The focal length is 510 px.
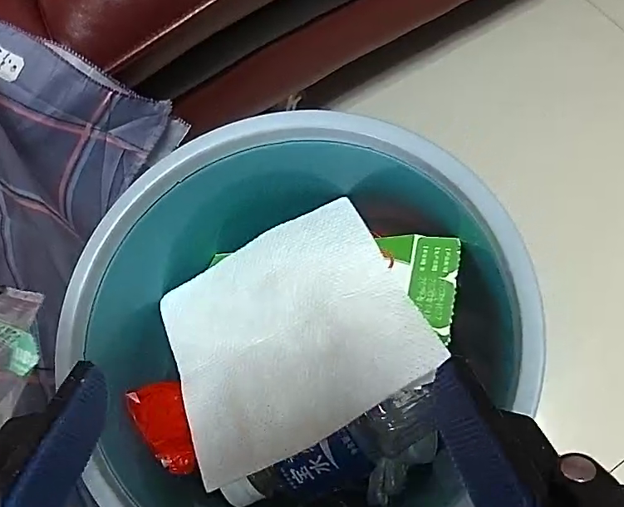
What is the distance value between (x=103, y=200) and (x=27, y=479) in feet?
1.631

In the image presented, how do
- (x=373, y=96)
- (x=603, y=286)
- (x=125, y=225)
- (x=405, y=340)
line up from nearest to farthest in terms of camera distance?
(x=405, y=340), (x=125, y=225), (x=603, y=286), (x=373, y=96)

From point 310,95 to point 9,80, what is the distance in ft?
1.650

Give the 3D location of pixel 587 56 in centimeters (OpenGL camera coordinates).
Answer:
(46.9, 32.1, -72.1)

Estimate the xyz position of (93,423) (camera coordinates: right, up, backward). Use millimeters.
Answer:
(-48, -38, -102)

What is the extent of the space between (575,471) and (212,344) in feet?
0.746

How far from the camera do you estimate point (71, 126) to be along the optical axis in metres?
0.455

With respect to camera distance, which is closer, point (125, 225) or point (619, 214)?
point (125, 225)

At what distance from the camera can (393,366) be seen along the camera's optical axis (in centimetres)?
22.5

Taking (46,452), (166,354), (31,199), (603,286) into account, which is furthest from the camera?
(603,286)

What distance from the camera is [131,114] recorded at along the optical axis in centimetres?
48.7

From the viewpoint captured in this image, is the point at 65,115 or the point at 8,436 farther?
the point at 65,115

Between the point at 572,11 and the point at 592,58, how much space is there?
119 millimetres

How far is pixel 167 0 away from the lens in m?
0.428

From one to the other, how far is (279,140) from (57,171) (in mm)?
315

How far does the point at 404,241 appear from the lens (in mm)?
269

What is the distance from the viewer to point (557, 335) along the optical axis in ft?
1.929

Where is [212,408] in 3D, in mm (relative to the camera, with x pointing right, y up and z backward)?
(-50, -79, -249)

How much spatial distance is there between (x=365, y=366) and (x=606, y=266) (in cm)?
52.5

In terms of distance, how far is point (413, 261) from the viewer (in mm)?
258

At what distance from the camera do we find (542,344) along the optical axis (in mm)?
192

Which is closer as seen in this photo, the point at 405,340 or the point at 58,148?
the point at 405,340

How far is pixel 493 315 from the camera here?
234mm
